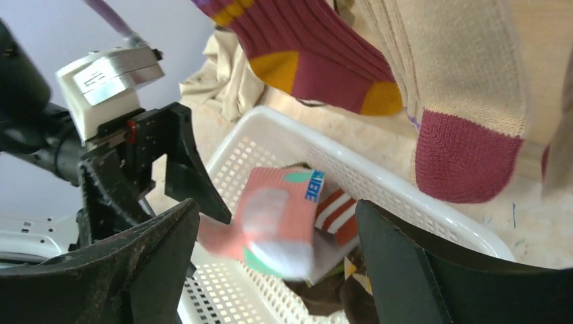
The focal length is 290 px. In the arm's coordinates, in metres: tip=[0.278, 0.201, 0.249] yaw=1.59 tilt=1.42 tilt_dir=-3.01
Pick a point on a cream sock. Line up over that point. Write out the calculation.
Cream sock: at (550, 163)
Spot straight below the gripper: (400, 270)
Offset right in the image ≈ 0.155 m
Offset up in the image ≈ 0.075 m
Image right, in the arm's axes = (cos(yaw), sin(yaw)) = (cos(1.59), sin(1.59)) = (-0.019, 1.000)
Image up, in the arm's axes = (-sin(yaw), cos(yaw)) = (-1.000, -0.019)
Move = offset right * image right + offset up * image up = 0.155 * (-0.019, 1.000) + 0.075 * (-1.000, -0.019) = (-0.078, 0.154) m
Target = tip + move = (0.278, 0.201) + (-0.078, 0.154) = (0.200, 0.355) m
Distance to move = sqrt((-0.078)^2 + 0.154^2) = 0.173 m
Lined up to begin with (within 0.02 m)? 0.173 >= 0.02, so no
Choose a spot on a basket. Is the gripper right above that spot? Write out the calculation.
Basket: at (232, 295)
Spot straight below the gripper: (400, 270)
Offset right in the image ≈ -0.214 m
Offset up in the image ≈ -0.017 m
Image right, in the arm's axes = (cos(yaw), sin(yaw)) = (cos(1.59), sin(1.59)) = (-0.019, 1.000)
Image up, in the arm's axes = (-sin(yaw), cos(yaw)) = (-1.000, -0.019)
Move = offset right * image right + offset up * image up = -0.214 * (-0.019, 1.000) + (-0.017) * (-1.000, -0.019) = (0.021, -0.214) m
Target = tip + move = (0.278, 0.201) + (0.021, -0.214) = (0.299, -0.013) m
Distance to move = sqrt(0.021^2 + (-0.214)^2) = 0.215 m
Lined up (within 0.02 m)? 0.215 >= 0.02, so no
